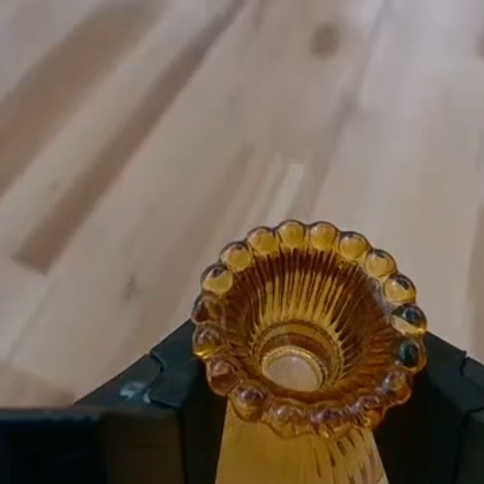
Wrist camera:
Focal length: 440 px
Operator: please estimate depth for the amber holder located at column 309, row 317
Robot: 9.1 centimeters.
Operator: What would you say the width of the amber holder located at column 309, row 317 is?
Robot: 4.0 centimeters.
